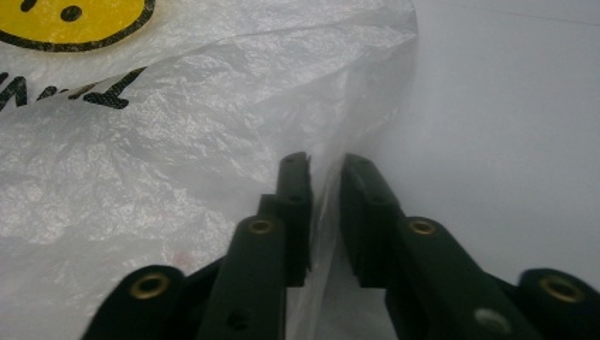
Of the two, the point at (153, 125) and the point at (452, 98), the one nearest the camera is the point at (153, 125).
As the crow flies, the point at (460, 251) to the point at (456, 143) is 76 millimeters.
In terms of distance to the camera, between the point at (208, 179) and the point at (456, 143) the larger belongs to the point at (456, 143).
Between the point at (460, 251) and the point at (555, 179), the one that comes first in depth is the point at (460, 251).
From the lens, the point at (133, 119) is about 103 millimeters away.
